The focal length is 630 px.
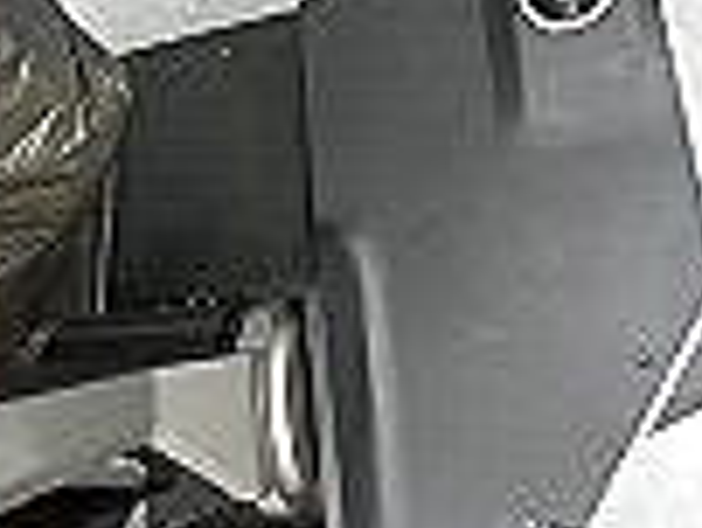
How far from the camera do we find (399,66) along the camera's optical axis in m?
0.44

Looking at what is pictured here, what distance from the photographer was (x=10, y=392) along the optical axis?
18.7 cm

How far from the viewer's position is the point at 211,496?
0.30 meters

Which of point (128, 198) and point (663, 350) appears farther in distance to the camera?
point (128, 198)

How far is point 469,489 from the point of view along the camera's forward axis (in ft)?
1.28

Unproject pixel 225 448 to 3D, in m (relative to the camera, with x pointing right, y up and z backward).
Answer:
(-0.060, -0.089, -0.299)

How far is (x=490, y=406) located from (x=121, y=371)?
9.50 inches

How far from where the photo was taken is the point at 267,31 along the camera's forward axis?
506 mm

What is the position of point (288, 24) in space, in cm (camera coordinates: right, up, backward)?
(-5.0, 19.3, -49.8)

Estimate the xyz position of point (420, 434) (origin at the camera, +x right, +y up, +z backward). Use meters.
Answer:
(0.041, -0.105, -0.399)

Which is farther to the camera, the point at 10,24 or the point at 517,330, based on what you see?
the point at 517,330

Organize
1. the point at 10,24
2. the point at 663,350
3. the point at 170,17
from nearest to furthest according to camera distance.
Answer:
the point at 10,24, the point at 663,350, the point at 170,17

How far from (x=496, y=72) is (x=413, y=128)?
0.204 ft

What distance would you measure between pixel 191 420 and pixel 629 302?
264 mm

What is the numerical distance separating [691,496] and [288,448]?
475 millimetres

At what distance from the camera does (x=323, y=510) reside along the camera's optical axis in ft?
1.21

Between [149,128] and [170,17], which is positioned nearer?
[149,128]

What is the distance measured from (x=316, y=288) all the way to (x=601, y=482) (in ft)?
0.64

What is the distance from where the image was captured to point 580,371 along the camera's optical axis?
1.292 ft

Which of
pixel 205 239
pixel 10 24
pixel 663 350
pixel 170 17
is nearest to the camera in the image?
pixel 10 24

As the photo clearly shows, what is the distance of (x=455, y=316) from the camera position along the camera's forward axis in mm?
409

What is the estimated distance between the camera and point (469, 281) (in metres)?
0.41

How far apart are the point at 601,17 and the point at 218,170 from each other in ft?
0.93
